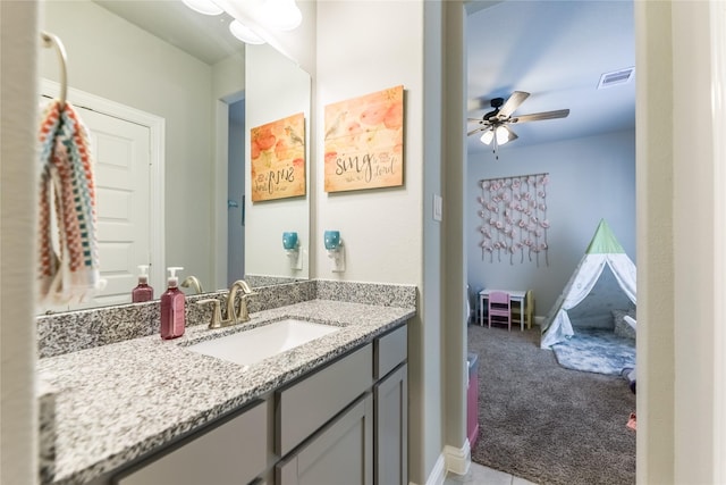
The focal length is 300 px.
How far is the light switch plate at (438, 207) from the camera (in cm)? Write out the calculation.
Edges: (437, 194), (437, 221)
True size ≈ 13.5 cm
Size in pixels = 221 − 194 = 27 px
Depth = focal length × true size / size in pixels = 300 × 13.5 / 27 = 150.0 cm
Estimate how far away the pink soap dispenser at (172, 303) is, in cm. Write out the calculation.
Edges: (172, 267), (172, 339)
True size ≈ 22.3 cm
Size in pixels = 339 − 267 = 72 px
Depth = focal length × true size / size in pixels = 300 × 22.3 / 72 = 92.9 cm
